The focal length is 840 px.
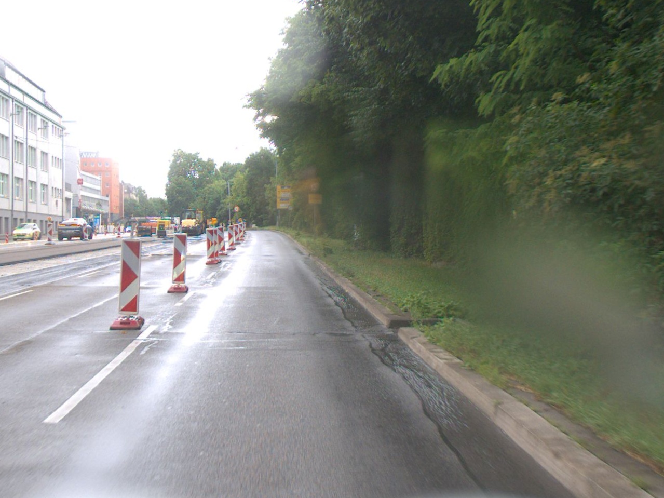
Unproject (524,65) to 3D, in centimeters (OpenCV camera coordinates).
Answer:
(259, -236, 1136)

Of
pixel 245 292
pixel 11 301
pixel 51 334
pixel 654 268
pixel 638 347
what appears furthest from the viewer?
pixel 245 292

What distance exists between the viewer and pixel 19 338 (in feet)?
36.3

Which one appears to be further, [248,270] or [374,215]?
[374,215]

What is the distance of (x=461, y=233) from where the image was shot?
75.0ft

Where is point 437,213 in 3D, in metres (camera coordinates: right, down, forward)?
(3.33, -1.06, 26.71)

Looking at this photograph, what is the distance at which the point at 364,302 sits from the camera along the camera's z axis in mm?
16048

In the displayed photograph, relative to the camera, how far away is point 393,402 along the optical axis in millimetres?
7428

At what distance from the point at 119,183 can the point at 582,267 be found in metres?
6.68

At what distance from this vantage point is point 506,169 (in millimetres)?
12479

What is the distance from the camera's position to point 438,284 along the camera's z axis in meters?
19.2

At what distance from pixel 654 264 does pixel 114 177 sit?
7.55 metres

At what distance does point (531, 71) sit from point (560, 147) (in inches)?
78.9

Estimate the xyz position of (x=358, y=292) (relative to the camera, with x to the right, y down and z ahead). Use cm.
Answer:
(55, 85, 1761)

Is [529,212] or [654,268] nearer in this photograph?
[654,268]

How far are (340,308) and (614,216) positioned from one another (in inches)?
260

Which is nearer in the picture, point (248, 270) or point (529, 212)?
point (529, 212)

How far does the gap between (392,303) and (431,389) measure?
23.8 ft

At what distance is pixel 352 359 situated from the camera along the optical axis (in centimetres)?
986

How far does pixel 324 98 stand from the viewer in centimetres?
2918

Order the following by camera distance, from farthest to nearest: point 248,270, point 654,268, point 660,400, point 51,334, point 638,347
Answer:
1. point 248,270
2. point 51,334
3. point 638,347
4. point 654,268
5. point 660,400

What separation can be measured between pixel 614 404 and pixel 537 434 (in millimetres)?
606

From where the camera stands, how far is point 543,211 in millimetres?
9891
